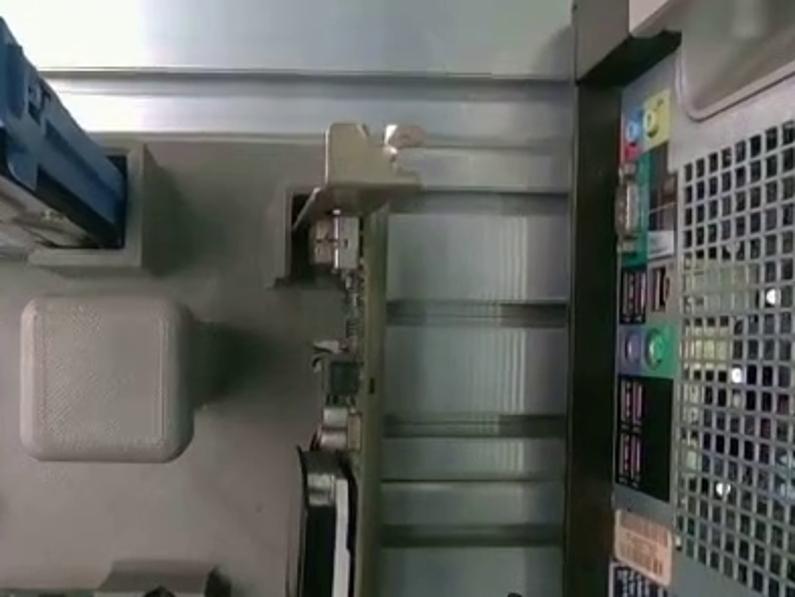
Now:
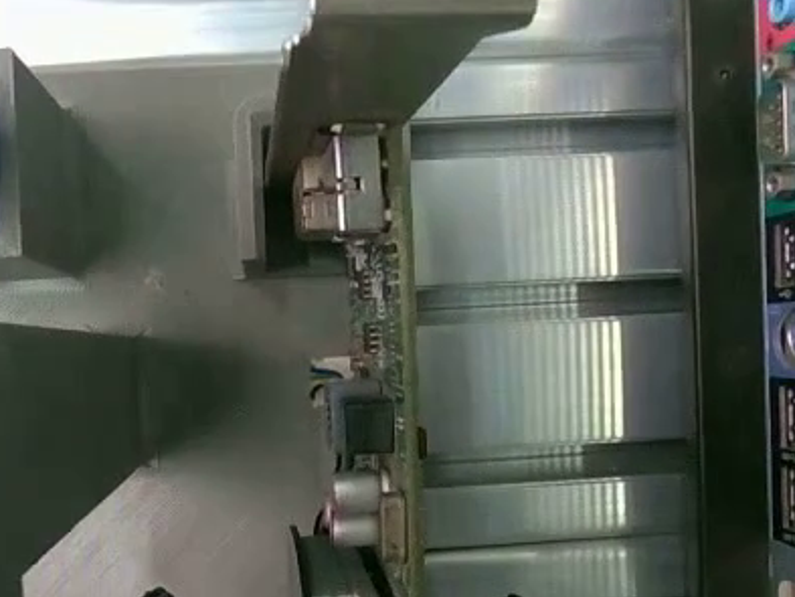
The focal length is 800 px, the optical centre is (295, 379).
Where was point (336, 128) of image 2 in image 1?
[337, 212]
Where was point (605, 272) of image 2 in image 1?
[518, 297]
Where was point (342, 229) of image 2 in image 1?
[336, 266]
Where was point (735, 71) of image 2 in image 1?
[606, 170]
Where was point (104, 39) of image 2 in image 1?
[187, 118]
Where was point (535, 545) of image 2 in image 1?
[458, 481]
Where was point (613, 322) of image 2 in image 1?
[521, 332]
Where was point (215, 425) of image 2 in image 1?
[247, 384]
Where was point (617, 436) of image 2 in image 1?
[520, 410]
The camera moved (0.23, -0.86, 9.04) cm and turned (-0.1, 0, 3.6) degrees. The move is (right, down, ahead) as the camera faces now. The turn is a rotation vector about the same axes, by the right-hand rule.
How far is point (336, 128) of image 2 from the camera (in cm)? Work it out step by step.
Same point in image 1: (337, 212)
Lens distortion: small
Corrected for the turn = (337, 212) rotated by (0.1, 0, -3.6) degrees = (326, 208)
Parallax in y = 208 - 128 = 80 px
Pixels from centre = 208 - 379 = -171 px
Depth = (focal length · move down - pixels from centre · move ahead) / parallax = (800 · (-0.86) - (-171) · 9.04) / 80 = (-688 - (-1545.84)) / 80 = 857.84 / 80 = 10.7 cm
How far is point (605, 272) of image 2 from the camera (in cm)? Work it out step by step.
Same point in image 1: (518, 297)
Lens distortion: small
Corrected for the turn = (518, 297) rotated by (0.1, 0, -3.6) degrees = (512, 282)
Parallax in x = 512 - 605 = -93 px
Pixels from centre = 512 - 295 = 217 px
Depth = (focal length · move right - pixels from centre · move ahead) / parallax = (800 · 0.23 - 217 · 9.04) / (-93) = (184 - 1961.68) / (-93) = -1777.68 / (-93) = 19.1 cm
